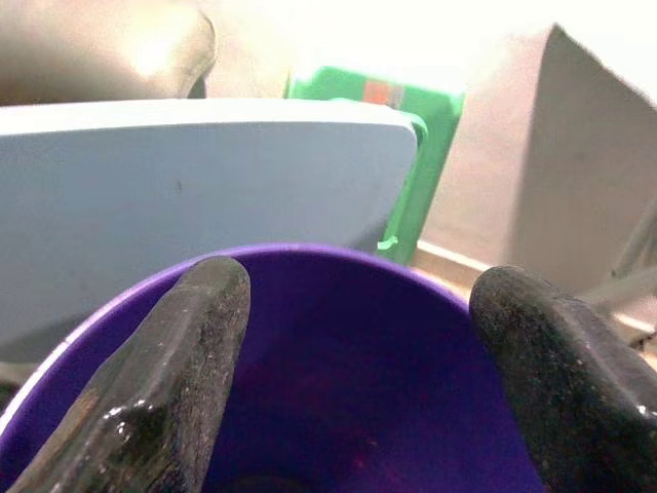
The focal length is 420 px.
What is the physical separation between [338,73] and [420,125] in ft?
0.528

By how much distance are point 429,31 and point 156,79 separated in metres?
0.596

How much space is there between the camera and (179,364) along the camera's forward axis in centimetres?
6.1

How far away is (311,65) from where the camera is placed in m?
0.622

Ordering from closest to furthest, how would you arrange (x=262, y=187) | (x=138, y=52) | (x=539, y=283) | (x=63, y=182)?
(x=539, y=283) < (x=63, y=182) < (x=262, y=187) < (x=138, y=52)

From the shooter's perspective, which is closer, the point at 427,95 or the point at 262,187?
the point at 262,187

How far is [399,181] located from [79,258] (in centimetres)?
29.4

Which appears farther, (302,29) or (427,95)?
(302,29)

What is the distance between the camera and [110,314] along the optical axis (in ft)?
0.710

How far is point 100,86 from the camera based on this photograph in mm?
535

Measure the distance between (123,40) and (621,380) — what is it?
0.657m

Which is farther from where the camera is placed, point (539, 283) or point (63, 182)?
point (63, 182)

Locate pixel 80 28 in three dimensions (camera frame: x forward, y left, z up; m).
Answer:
(0.544, 0.336, 0.290)

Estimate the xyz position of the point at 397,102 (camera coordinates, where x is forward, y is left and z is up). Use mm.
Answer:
(665, -104, 233)

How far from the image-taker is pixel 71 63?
1.747 feet

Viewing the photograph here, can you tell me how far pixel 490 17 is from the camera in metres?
0.838

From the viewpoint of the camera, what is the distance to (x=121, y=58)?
1.772ft

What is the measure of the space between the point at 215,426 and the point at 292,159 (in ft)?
0.923

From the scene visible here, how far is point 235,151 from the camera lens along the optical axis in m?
0.307

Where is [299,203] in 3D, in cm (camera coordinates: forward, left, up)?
(37.1, 3.0, 3.8)

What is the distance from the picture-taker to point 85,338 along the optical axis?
20.5cm

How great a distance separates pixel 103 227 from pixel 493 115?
2.899 feet

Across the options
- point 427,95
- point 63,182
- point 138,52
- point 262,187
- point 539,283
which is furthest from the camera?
point 427,95
